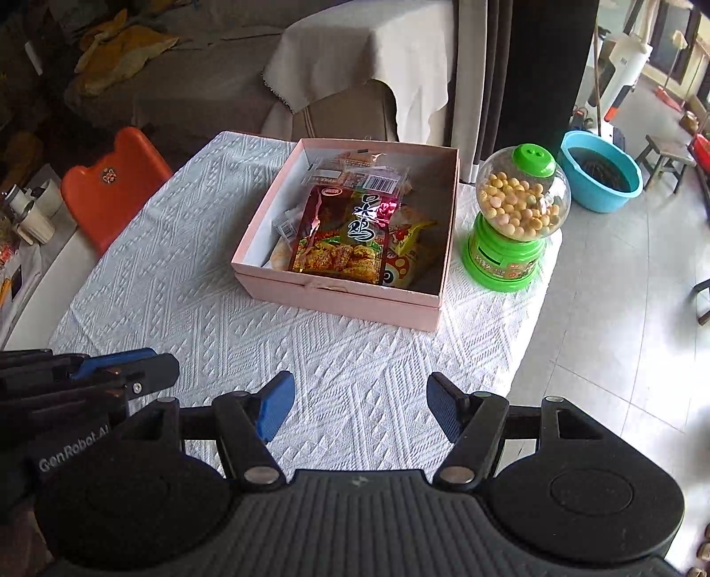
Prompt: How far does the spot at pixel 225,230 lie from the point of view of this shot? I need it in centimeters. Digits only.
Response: 41.4

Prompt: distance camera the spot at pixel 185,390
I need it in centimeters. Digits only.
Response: 31.6

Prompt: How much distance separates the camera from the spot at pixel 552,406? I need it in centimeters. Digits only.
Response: 7.9

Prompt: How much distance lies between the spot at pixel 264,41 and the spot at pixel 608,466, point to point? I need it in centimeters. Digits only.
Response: 151.9

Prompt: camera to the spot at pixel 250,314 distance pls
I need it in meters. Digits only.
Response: 0.348

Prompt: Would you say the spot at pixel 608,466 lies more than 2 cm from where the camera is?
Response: yes

